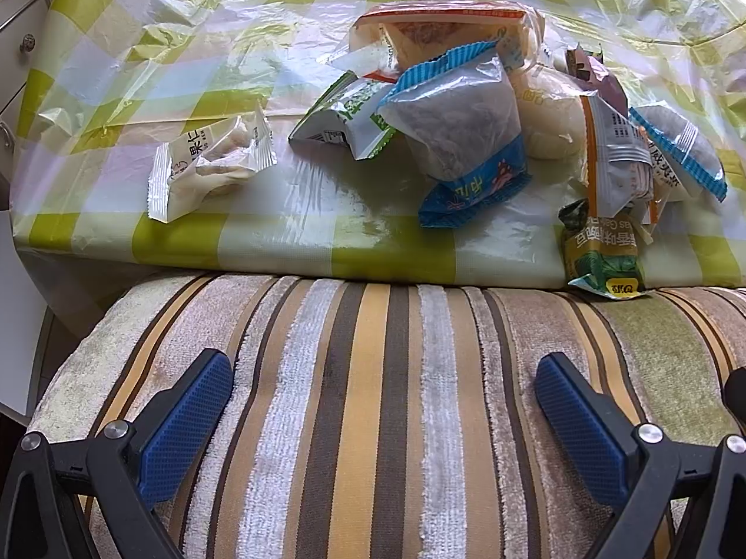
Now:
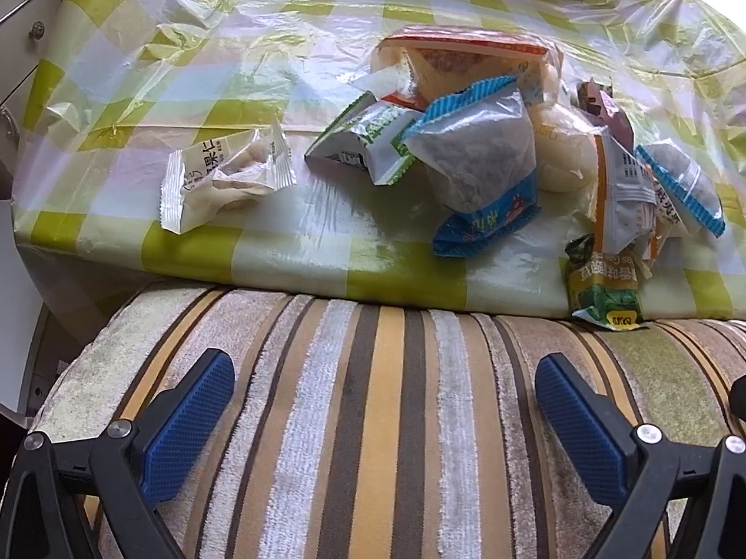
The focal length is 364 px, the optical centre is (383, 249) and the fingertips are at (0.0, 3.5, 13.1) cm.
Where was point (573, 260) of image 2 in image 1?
[568, 227]
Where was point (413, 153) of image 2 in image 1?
[391, 124]
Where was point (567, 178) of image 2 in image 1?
[556, 143]
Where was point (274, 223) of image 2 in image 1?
[258, 206]
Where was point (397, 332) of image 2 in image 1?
[381, 309]
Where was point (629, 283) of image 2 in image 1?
[628, 249]
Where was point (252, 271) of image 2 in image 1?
[238, 255]
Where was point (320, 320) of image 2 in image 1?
[302, 300]
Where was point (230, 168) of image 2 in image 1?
[213, 155]
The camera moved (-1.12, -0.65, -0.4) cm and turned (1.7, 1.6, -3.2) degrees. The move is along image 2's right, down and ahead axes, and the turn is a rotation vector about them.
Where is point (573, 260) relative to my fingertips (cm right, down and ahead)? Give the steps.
Match in image 1: (568, 227)
Lens distortion: too large to triangulate
Depth ≈ 17.6 cm
Right of the camera ≈ 10.2 cm
Down from the camera ≈ 0.6 cm
From the fingertips = (right, down, depth) - fingertips = (10.2, 0.6, 17.6) - (0.0, 3.5, 13.1) = (10.2, -2.9, 4.5) cm
Between the fingers? no
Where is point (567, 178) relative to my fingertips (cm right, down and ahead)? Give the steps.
Match in image 1: (556, 143)
Lens distortion: significant, but it mostly cancels in the depth
With the camera's turn undone = (556, 143) rotated by (-1.7, -1.6, 3.2) degrees = (548, 165)
Parallax in x = 548 - 567 = -19 px
Pixels from centre = 548 - 383 = 165 px
Depth = (focal length · move right - pixels from centre · move ahead) / parallax = (364 · (-1.12) - 165 · (-0.4)) / (-19) = (-407.68 - (-66)) / (-19) = -341.68 / (-19) = 18.0 cm
Right of the camera ≈ 10.2 cm
Down from the camera ≈ -3.9 cm
From the fingertips = (right, down, depth) - fingertips = (10.2, -3.9, 18.0) - (0.0, 3.5, 13.1) = (10.2, -7.4, 4.9) cm
Between the fingers? no
